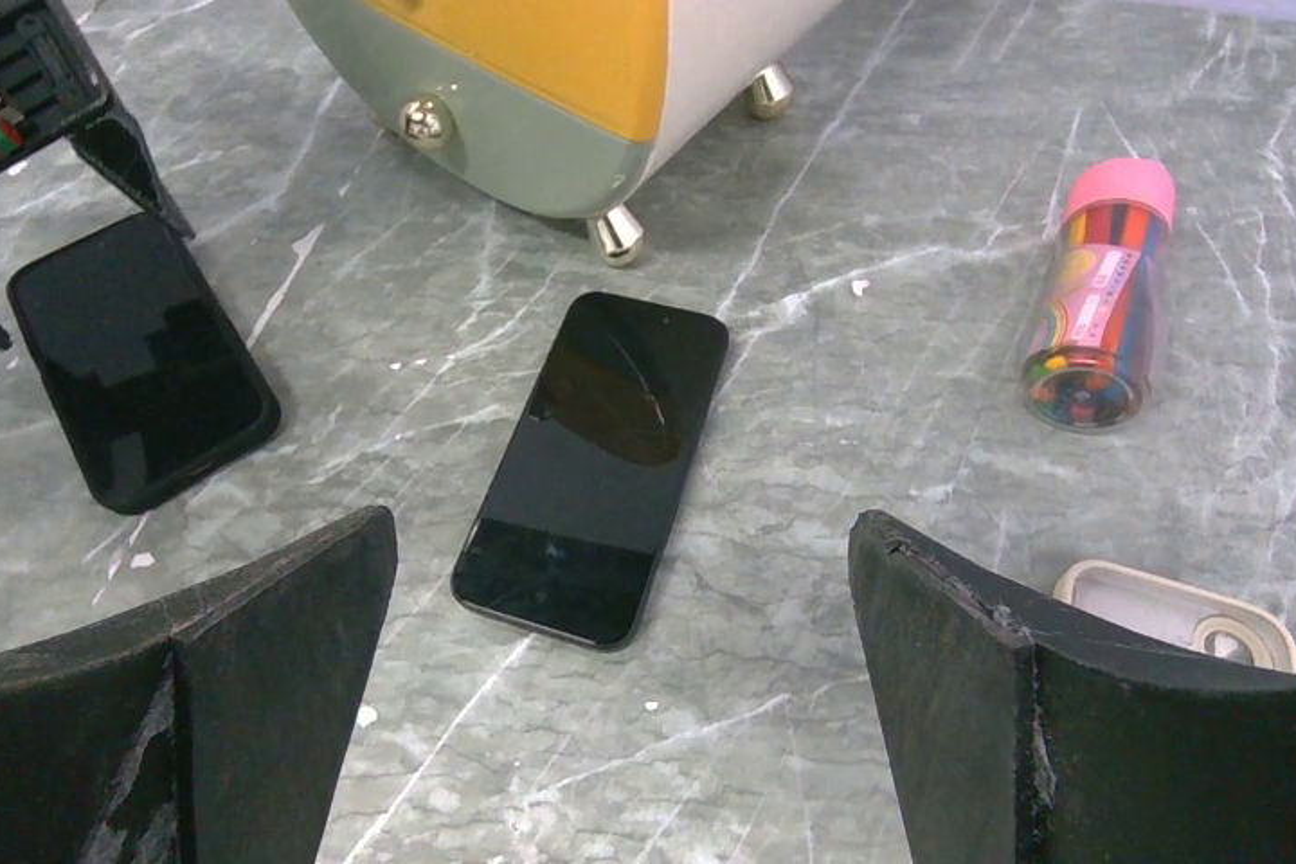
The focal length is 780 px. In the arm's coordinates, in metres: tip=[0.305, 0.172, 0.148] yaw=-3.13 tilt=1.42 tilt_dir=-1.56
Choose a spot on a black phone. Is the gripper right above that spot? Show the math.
Black phone: pixel (555, 567)
Going straight down, the gripper lands at: (656, 693)
Offset right in the picture ~ -0.037 m
Offset up in the picture ~ 0.042 m
Picture right, in the arm's axes = (cos(yaw), sin(yaw)) = (cos(-3.13), sin(-3.13)) = (-1.000, -0.012)
Picture up, in the arm's axes = (-sin(yaw), cos(yaw)) = (0.012, -1.000)
Move = offset right * picture right + offset up * picture up = -0.037 * (-1.000, -0.012) + 0.042 * (0.012, -1.000) = (0.038, -0.042) m
Goal = tip + move = (0.305, 0.172) + (0.038, -0.042) = (0.343, 0.130) m
Distance to move = sqrt(0.038**2 + (-0.042)**2) = 0.057 m
Lined up (within 0.02 m)? 0.057 >= 0.02, so no
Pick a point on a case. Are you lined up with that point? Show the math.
Case: pixel (549, 94)
Going straight down, the gripper lands at: (656, 693)
Offset right in the picture ~ -0.033 m
Offset up in the picture ~ 0.182 m
Picture right, in the arm's axes = (cos(yaw), sin(yaw)) = (cos(-3.13), sin(-3.13)) = (-1.000, -0.012)
Picture up, in the arm's axes = (-sin(yaw), cos(yaw)) = (0.012, -1.000)
Move = offset right * picture right + offset up * picture up = -0.033 * (-1.000, -0.012) + 0.182 * (0.012, -1.000) = (0.035, -0.182) m
Goal = tip + move = (0.305, 0.172) + (0.035, -0.182) = (0.340, -0.010) m
Distance to move = sqrt(0.035**2 + (-0.182)**2) = 0.185 m
Lined up (within 0.02 m)? 0.185 >= 0.02, so no
